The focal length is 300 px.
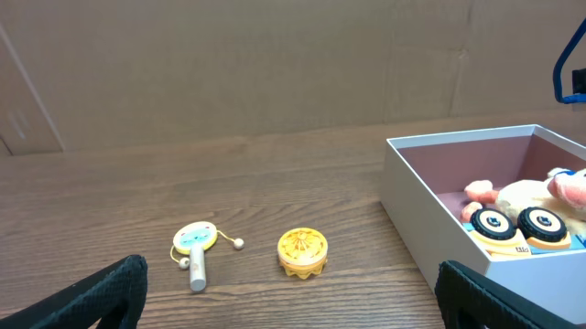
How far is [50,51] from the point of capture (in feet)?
1.694

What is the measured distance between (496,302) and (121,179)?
21.33 inches

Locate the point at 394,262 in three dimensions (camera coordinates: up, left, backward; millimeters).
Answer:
(-101, -104, -307)

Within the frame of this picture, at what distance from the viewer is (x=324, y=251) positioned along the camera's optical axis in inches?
11.73

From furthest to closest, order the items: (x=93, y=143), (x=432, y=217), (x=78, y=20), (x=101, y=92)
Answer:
1. (x=93, y=143)
2. (x=101, y=92)
3. (x=78, y=20)
4. (x=432, y=217)

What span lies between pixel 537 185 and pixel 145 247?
1.426 ft

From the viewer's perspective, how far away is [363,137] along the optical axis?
57.4 cm

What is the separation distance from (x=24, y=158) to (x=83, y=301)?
2.382 feet

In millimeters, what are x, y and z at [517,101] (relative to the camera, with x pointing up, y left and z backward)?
(137, -479, -629)

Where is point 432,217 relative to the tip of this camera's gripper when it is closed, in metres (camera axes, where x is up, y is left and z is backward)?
(-0.011, -0.122, -0.162)

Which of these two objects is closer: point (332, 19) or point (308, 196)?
point (308, 196)

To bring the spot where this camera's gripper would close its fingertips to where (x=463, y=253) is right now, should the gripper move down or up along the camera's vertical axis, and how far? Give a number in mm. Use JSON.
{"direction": "down", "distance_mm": 30}

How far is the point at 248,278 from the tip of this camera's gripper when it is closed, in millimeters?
226

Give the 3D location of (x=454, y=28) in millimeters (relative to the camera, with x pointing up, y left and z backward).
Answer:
(255, -299, -547)

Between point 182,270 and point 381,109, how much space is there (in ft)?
1.576

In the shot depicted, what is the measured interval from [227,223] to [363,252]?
0.170 m

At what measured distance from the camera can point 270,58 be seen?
54.8cm

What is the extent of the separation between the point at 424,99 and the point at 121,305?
0.640 meters

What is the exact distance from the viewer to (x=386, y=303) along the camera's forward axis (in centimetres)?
26.6

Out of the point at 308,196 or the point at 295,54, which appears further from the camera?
the point at 295,54

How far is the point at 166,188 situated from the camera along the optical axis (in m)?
0.461

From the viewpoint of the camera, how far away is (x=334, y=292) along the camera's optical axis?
28.0cm

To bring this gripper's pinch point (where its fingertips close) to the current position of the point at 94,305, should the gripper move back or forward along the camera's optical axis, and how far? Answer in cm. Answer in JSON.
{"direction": "back", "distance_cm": 2.5}

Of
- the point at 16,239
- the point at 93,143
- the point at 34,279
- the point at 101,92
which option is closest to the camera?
the point at 34,279

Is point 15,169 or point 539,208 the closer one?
point 539,208

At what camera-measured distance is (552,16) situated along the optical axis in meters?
0.550

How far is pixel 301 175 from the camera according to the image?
1.533ft
